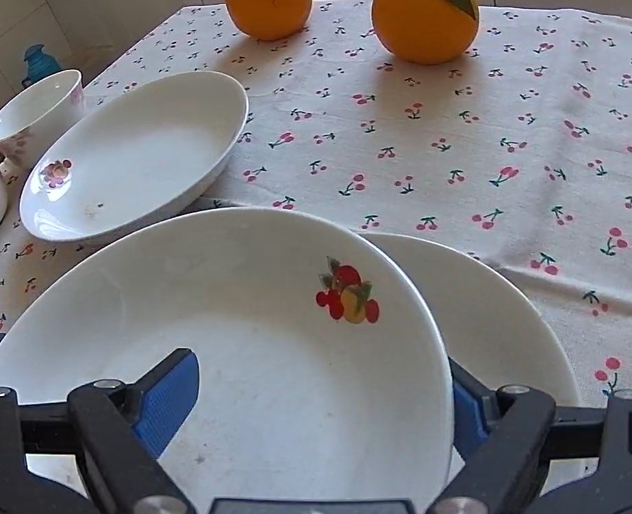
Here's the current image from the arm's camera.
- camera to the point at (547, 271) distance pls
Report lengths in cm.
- Looks like 22.1 cm.
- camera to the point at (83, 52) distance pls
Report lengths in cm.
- Looks like 176.8 cm.
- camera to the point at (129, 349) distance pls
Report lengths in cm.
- Looks like 17.9 cm.
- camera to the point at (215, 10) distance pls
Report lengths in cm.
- Looks like 54.9 cm.
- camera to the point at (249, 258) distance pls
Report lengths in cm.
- Looks like 17.7 cm.
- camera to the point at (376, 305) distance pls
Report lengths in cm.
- Looks like 14.8 cm.
